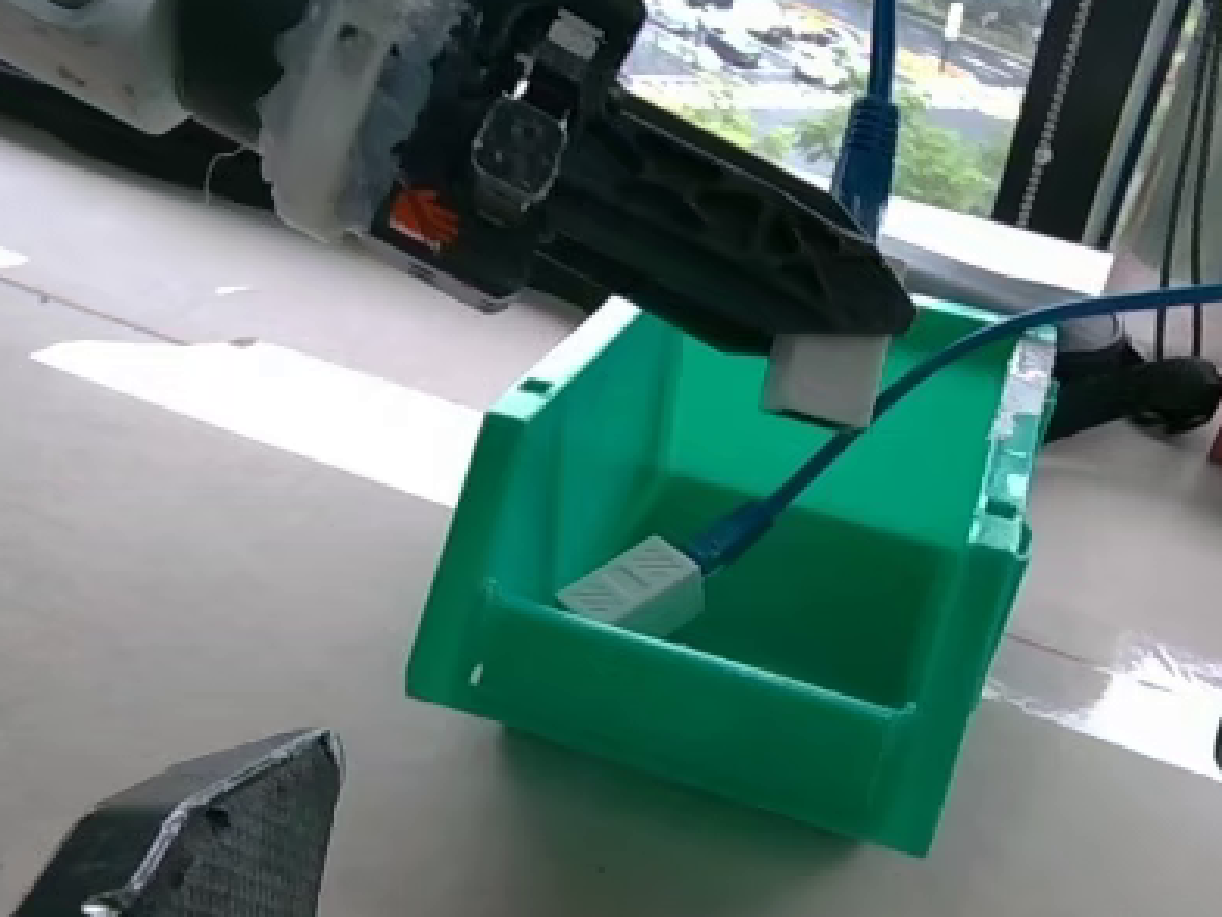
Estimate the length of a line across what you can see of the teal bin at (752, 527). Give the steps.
Physical size ≈ 11.2 cm
Edge pixels: (477, 441), (1007, 607)
Size in the image = √((1007 - 477)² + (607 - 441)²) = 555 px
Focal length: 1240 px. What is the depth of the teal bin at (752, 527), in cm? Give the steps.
Distance = focal length × physical size / size in the image = 1240 × 11.2 / 555 = 25.0 cm
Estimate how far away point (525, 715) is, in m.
0.276
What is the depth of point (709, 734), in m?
0.269
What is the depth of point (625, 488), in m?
0.350
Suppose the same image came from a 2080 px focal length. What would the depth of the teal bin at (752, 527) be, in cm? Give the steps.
Distance = focal length × physical size / size in the image = 2080 × 11.2 / 555 = 42.0 cm
